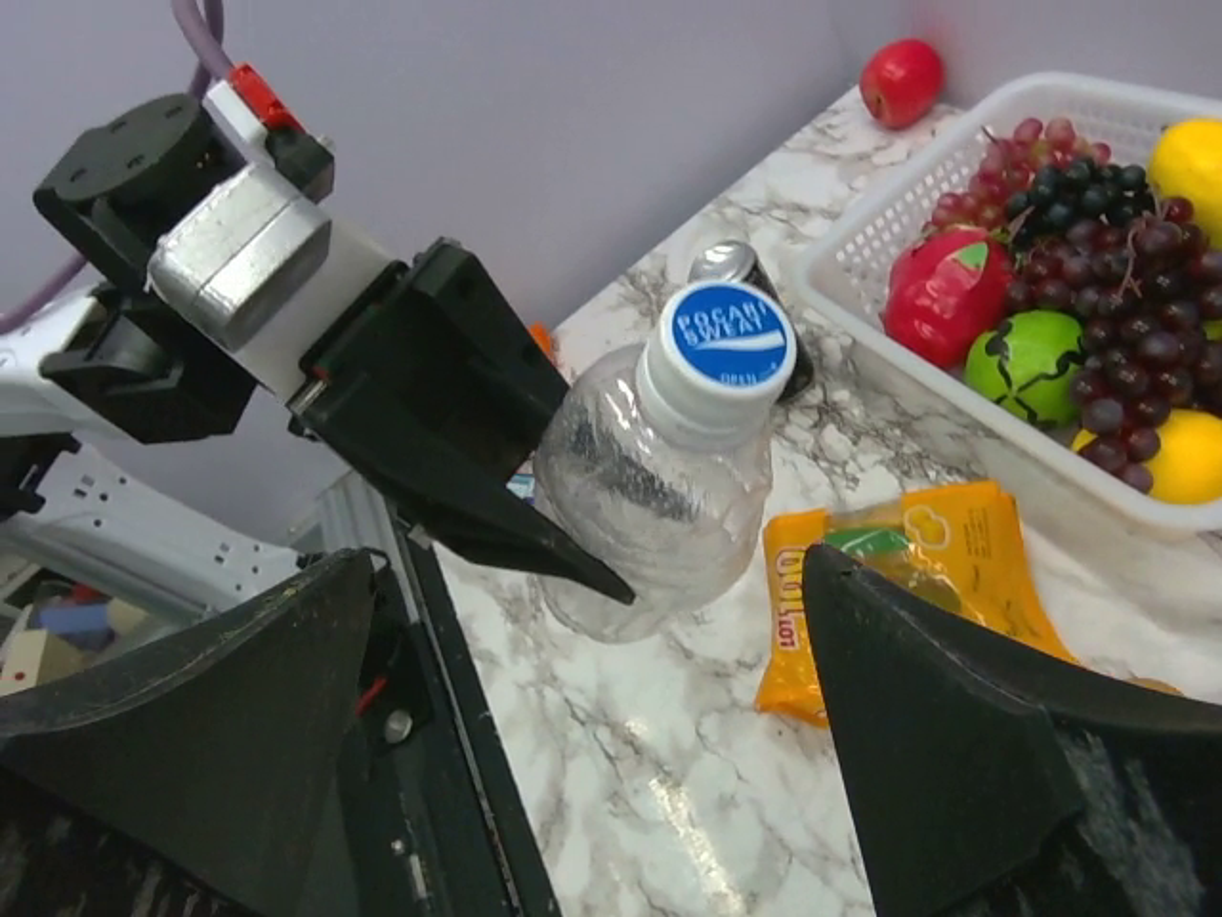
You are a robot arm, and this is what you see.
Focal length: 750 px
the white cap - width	3 cm
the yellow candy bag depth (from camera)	44 cm
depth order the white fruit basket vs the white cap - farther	the white fruit basket
